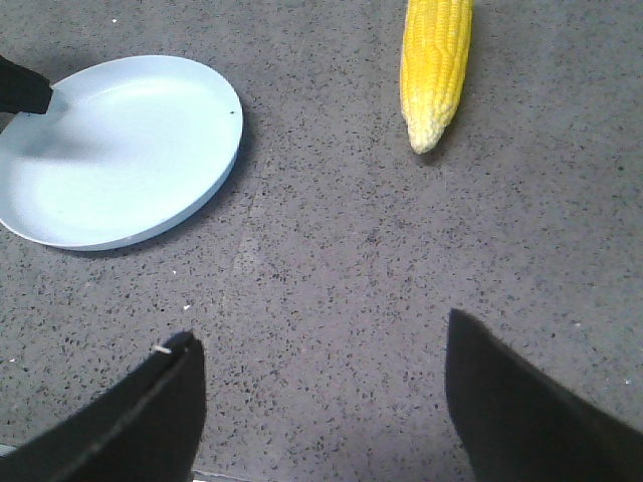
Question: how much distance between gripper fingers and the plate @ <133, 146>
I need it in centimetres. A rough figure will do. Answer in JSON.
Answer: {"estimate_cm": 31}

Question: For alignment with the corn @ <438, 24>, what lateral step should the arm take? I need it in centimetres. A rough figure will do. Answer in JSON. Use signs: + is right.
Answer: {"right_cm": 8}

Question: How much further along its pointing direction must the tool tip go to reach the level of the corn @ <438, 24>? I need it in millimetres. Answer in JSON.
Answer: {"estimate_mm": 291}

